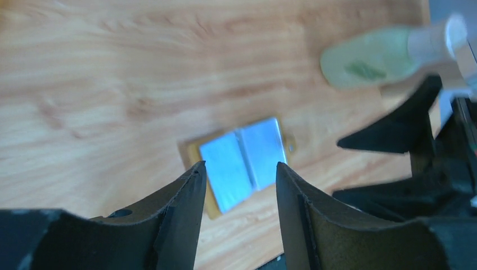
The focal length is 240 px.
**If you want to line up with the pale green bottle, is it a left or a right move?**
right

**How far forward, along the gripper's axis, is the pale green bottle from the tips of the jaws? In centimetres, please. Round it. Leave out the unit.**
21

